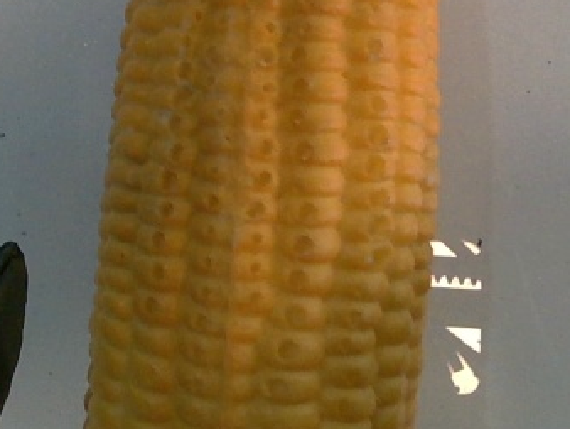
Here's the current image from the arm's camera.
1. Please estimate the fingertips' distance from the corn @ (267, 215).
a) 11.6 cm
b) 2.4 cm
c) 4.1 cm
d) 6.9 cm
b)
